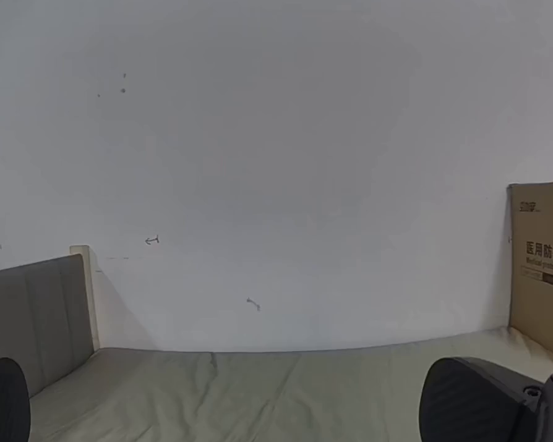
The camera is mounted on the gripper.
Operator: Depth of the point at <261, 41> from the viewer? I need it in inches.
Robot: 43.1 in from the camera.
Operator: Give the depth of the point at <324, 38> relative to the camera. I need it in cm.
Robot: 109.0 cm, roughly.
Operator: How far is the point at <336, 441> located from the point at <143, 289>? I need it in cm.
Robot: They're about 80.7 cm apart.
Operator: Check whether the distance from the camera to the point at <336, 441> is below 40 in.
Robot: Yes
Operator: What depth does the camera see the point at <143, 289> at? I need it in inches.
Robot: 44.8 in from the camera.
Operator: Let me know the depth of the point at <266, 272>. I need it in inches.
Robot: It's roughly 44.4 in from the lens.
